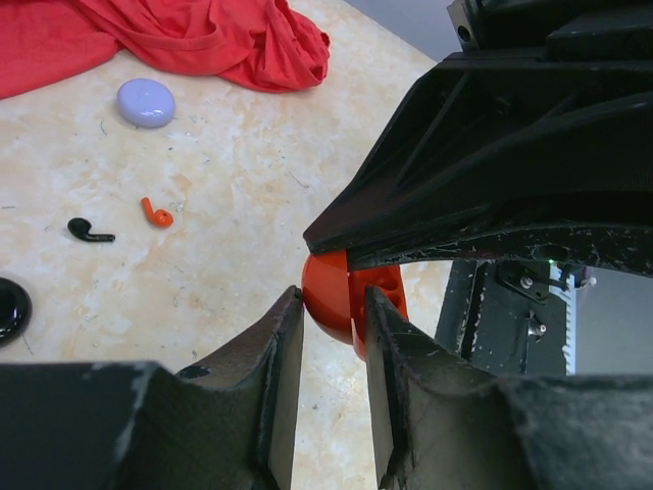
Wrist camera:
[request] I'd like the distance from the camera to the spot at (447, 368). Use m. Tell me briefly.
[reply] The camera is separated from the spot at (447, 368) by 0.079 m.
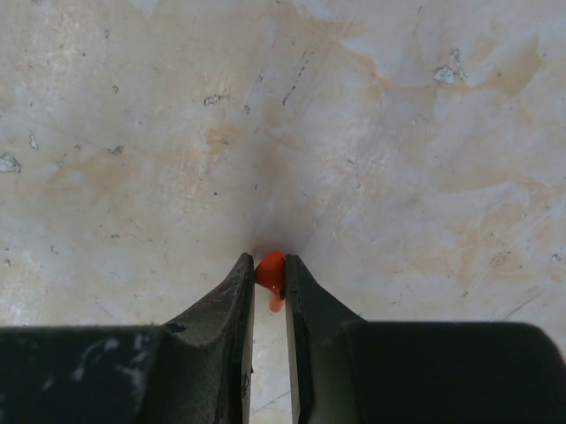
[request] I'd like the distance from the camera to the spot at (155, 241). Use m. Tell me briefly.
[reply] The camera is separated from the spot at (155, 241) by 0.149 m.
